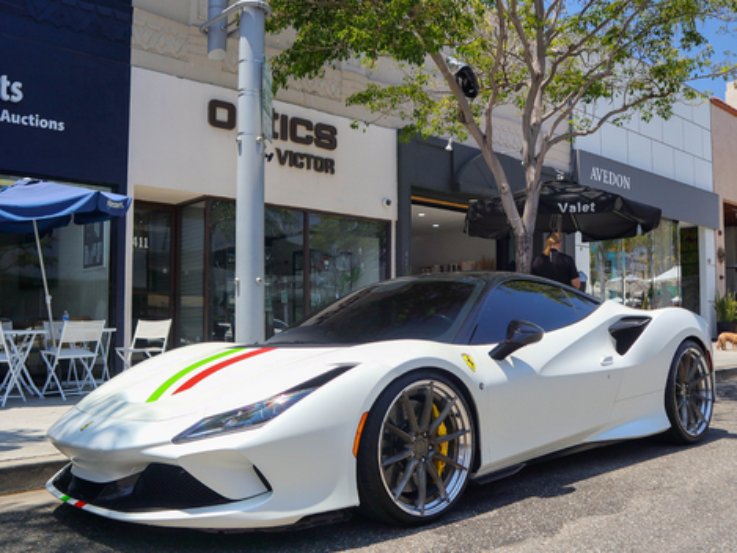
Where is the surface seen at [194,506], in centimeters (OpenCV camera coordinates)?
(-70, 92, 276)

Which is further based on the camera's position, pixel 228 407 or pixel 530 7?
pixel 530 7

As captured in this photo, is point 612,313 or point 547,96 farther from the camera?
point 547,96

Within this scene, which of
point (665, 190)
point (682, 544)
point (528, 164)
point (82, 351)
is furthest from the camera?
point (665, 190)

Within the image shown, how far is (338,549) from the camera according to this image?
2.90 meters

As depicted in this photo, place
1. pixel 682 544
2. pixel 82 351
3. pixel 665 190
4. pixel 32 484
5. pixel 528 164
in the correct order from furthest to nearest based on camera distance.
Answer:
1. pixel 665 190
2. pixel 528 164
3. pixel 82 351
4. pixel 32 484
5. pixel 682 544

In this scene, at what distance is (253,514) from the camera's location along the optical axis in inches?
107

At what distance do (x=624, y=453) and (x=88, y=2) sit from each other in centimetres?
795

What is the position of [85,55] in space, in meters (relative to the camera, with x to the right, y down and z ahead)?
(-3.40, -2.65, 8.54)

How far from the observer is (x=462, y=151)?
510 inches

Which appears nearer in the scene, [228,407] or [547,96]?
[228,407]

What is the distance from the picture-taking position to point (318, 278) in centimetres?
1099

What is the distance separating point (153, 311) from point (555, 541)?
26.2ft

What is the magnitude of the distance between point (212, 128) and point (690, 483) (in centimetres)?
772

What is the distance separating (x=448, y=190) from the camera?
12.8 m

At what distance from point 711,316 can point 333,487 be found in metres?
19.4

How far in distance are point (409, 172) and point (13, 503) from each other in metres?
9.15

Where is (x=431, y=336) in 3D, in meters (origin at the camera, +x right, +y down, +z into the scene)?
(0.34, 0.33, 3.75)

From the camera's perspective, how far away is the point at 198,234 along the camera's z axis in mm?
9939

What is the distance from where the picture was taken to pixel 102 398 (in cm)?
360

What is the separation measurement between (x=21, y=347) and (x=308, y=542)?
5428mm

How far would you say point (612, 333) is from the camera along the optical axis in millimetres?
4556

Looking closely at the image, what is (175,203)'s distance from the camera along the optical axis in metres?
10.2
